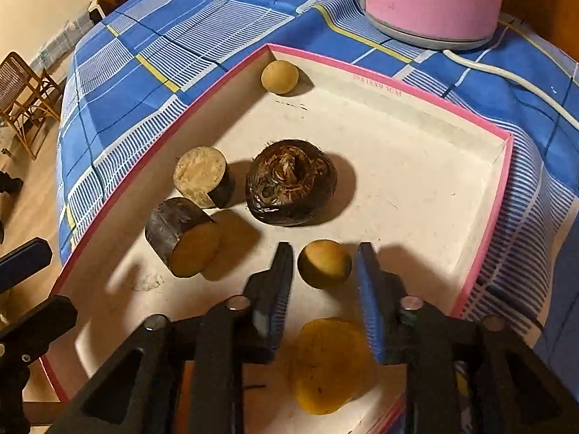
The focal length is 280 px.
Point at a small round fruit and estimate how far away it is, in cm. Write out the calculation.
Position in the image: (324, 263)
Edges: (316, 239), (332, 287)
Span in pixels = √((332 − 316)² + (287 − 239)²) = 51 px
True span ≈ 2.3 cm
Distance = focal length × true span ÷ span in pixels = 280 × 2.3 ÷ 51 = 12.6 cm
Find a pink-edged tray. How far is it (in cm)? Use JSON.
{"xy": [488, 194], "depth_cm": 13.4}
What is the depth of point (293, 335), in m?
0.120
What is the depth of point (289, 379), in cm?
10.8
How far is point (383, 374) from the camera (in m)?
0.104
